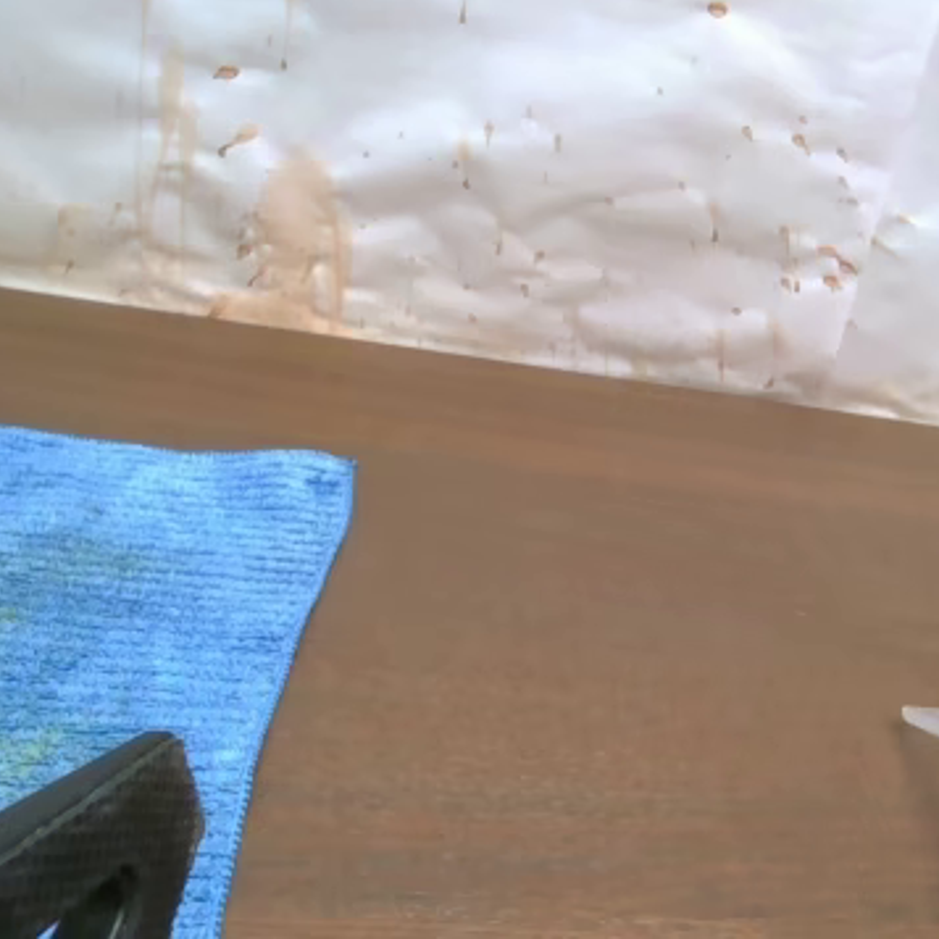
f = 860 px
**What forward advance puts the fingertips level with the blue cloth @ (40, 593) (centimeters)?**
Approx. 19 centimeters.

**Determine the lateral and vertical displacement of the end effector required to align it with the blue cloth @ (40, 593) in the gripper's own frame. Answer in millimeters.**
The gripper should go 228 millimeters left and 118 millimeters down.

